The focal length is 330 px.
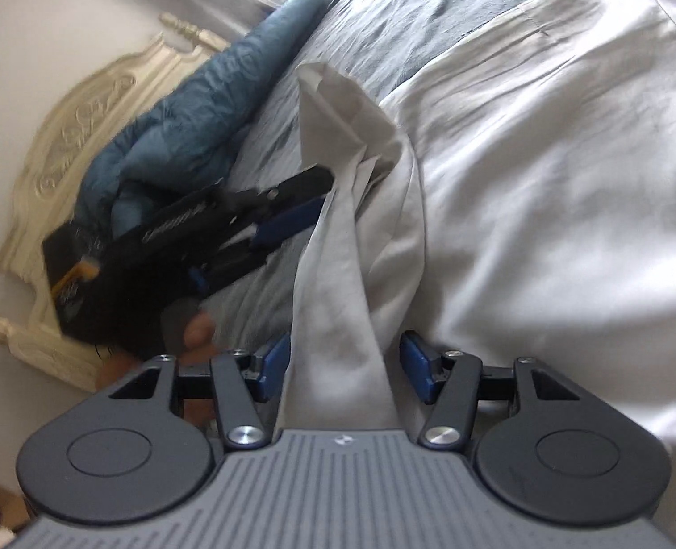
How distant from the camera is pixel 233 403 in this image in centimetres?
6.9

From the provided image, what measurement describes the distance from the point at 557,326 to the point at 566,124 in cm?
9.1

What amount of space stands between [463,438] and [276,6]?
228.0 centimetres

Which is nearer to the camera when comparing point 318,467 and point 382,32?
point 318,467

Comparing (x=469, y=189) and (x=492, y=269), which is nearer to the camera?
(x=492, y=269)

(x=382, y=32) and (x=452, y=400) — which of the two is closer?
(x=452, y=400)

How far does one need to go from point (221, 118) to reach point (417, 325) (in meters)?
0.922

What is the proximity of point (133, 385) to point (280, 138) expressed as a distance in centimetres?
61.6

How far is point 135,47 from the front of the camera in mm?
1215

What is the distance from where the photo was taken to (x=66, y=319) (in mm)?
145

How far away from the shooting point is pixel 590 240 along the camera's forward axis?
98 mm

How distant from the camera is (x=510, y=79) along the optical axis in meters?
0.153

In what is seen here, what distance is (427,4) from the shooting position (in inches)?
13.42

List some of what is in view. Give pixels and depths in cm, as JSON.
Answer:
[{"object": "carved cream headboard", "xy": [70, 162], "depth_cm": 96.8}, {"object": "teal pillow", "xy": [195, 109], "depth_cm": 82.5}]

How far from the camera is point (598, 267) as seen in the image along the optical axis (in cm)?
9.2

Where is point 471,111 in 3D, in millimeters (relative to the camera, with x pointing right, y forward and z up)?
(79, 169, 95)

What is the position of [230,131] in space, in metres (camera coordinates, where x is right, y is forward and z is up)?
(-0.318, 0.882, 0.416)

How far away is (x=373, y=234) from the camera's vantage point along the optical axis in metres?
0.167
